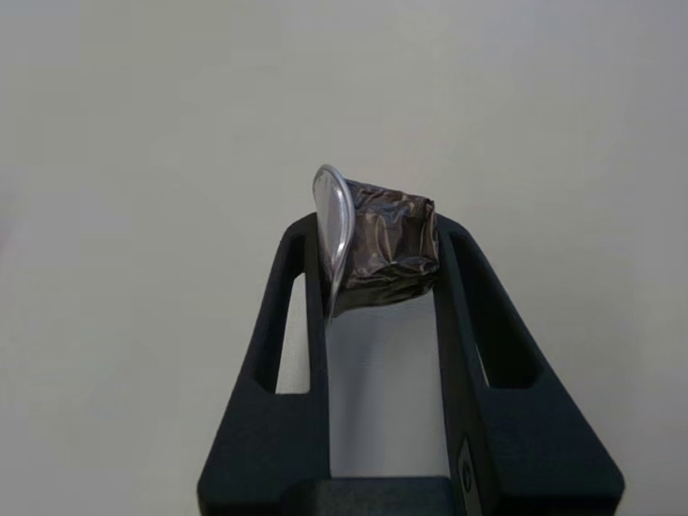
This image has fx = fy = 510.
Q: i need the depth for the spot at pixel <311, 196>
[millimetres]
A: 158 millimetres
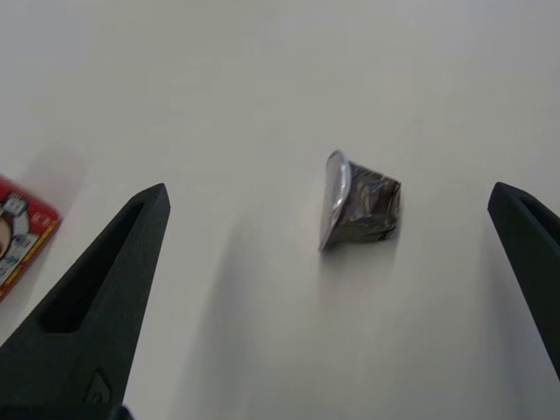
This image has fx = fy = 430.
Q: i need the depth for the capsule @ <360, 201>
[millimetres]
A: 146 millimetres
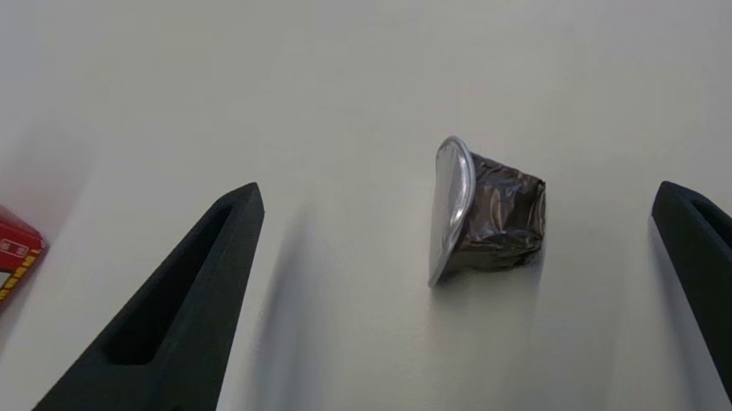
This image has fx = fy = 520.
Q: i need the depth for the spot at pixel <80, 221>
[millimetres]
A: 170 millimetres
